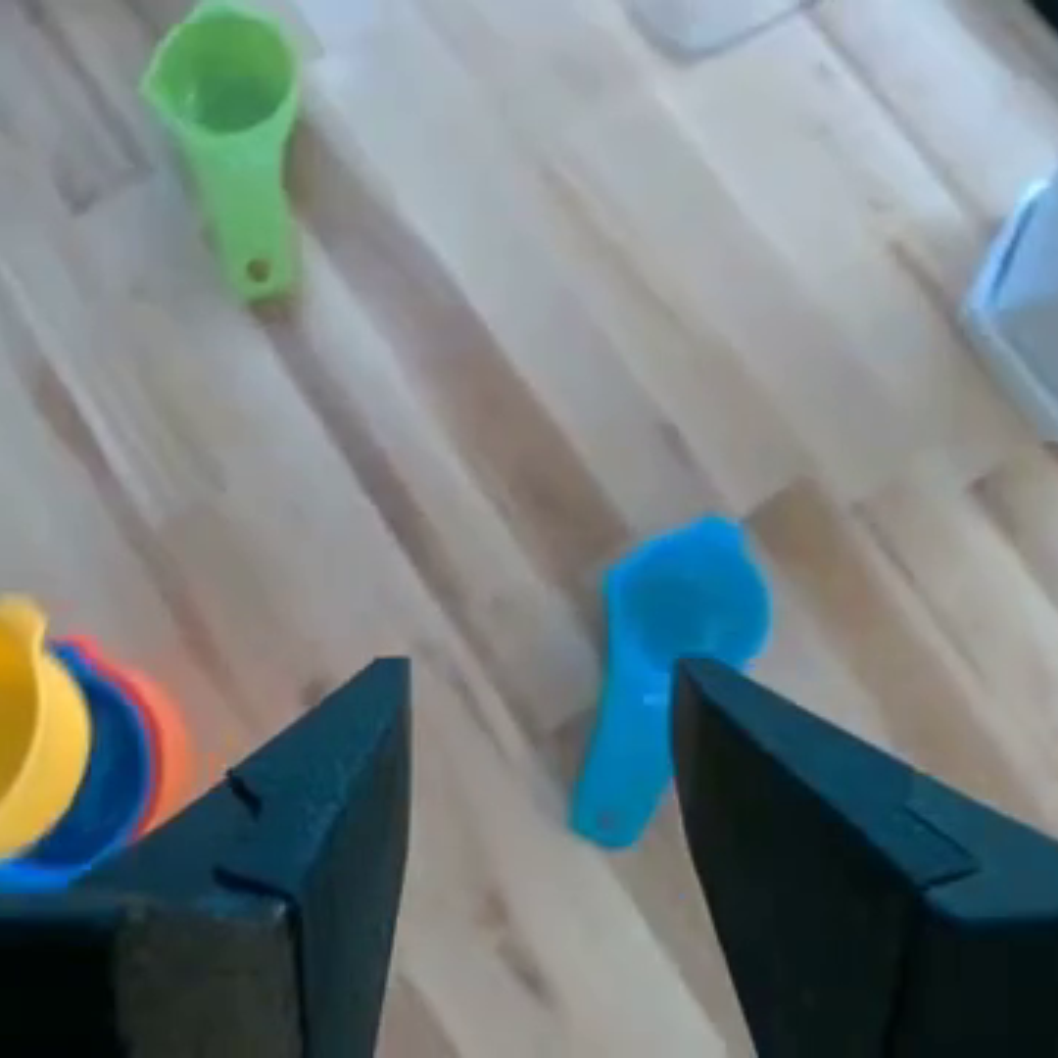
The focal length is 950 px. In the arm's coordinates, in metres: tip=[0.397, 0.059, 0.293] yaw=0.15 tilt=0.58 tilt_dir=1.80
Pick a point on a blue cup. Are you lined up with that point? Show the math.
Blue cup: pixel (86, 836)
Where the gripper would land: (524, 728)
Offset right in the picture ~ -0.159 m
Offset up in the picture ~ -0.040 m
Picture right, in the arm's axes = (cos(yaw), sin(yaw)) = (cos(0.15), sin(0.15)) = (0.989, 0.149)
Picture up, in the arm's axes = (-sin(yaw), cos(yaw)) = (-0.149, 0.989)
Move = offset right * picture right + offset up * picture up = -0.159 * (0.989, 0.149) + (-0.040) * (-0.149, 0.989) = (-0.151, -0.063) m
Target = tip + move = (0.397, 0.059) + (-0.151, -0.063) = (0.246, -0.004) m
Length of the move = sqrt((-0.151)**2 + (-0.063)**2) = 0.164 m
Lined up (within 0.02 m)? 0.164 >= 0.02, so no
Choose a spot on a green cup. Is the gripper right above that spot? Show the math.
Green cup: pixel (224, 69)
Where the gripper would land: (524, 728)
Offset right in the picture ~ -0.139 m
Offset up in the picture ~ 0.306 m
Picture right, in the arm's axes = (cos(yaw), sin(yaw)) = (cos(0.15), sin(0.15)) = (0.989, 0.149)
Picture up, in the arm's axes = (-sin(yaw), cos(yaw)) = (-0.149, 0.989)
Move = offset right * picture right + offset up * picture up = -0.139 * (0.989, 0.149) + 0.306 * (-0.149, 0.989) = (-0.183, 0.282) m
Target = tip + move = (0.397, 0.059) + (-0.183, 0.282) = (0.214, 0.341) m
Length of the move = sqrt((-0.183)**2 + 0.282**2) = 0.336 m
Lined up (within 0.02 m)? 0.336 >= 0.02, so no
